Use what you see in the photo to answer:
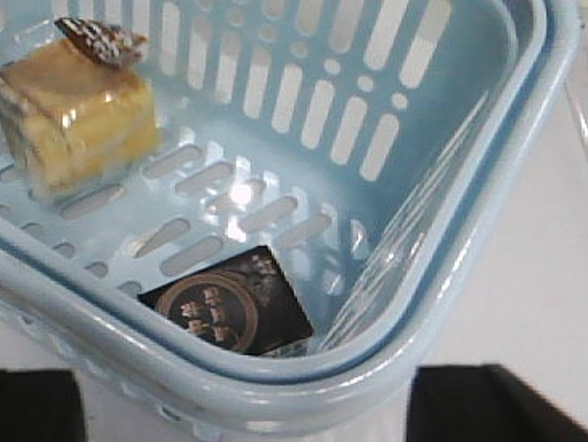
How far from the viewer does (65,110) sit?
1.297ft

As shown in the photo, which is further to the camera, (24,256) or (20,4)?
(20,4)

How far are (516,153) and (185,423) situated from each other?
0.208 m

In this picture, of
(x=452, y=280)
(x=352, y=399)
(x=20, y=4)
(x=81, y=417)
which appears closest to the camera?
(x=81, y=417)

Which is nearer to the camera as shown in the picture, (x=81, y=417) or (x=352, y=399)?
(x=81, y=417)

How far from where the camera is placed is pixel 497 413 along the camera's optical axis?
0.100 meters

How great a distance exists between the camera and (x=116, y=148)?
408 millimetres

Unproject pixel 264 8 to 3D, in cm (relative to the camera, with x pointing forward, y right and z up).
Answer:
(39.1, -1.5, 10.5)

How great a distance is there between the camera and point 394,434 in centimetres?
40.5

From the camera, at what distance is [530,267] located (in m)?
0.466

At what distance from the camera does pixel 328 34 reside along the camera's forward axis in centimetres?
38.4

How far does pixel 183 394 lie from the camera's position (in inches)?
8.36

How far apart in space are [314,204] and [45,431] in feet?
1.215

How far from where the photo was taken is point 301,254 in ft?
1.443

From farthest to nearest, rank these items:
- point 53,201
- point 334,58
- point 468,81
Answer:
point 53,201, point 334,58, point 468,81

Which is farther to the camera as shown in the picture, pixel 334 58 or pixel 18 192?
pixel 18 192

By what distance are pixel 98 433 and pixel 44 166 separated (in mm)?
135

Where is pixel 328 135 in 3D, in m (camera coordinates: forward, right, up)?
(0.436, 0.019, 0.047)

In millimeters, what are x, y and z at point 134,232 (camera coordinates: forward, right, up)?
(429, -88, -6)

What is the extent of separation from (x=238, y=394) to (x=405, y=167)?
23.1cm

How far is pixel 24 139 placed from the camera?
15.39 inches

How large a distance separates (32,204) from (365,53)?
19.7 centimetres

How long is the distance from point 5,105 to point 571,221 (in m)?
0.329
